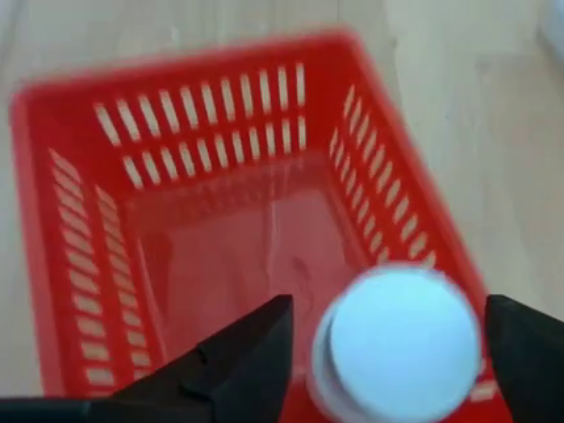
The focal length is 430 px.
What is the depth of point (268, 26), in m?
0.23
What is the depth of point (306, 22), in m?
0.23
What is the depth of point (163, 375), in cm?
6.5
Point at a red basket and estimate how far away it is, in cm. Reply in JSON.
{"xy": [222, 181], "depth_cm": 18.3}
